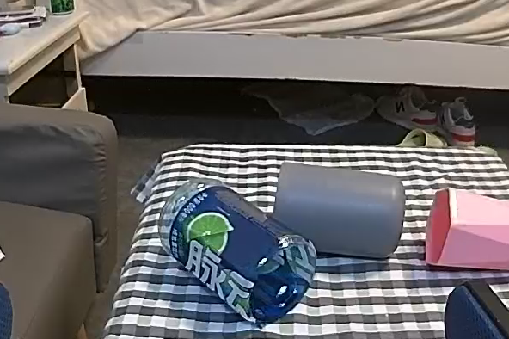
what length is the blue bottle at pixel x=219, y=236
120 mm
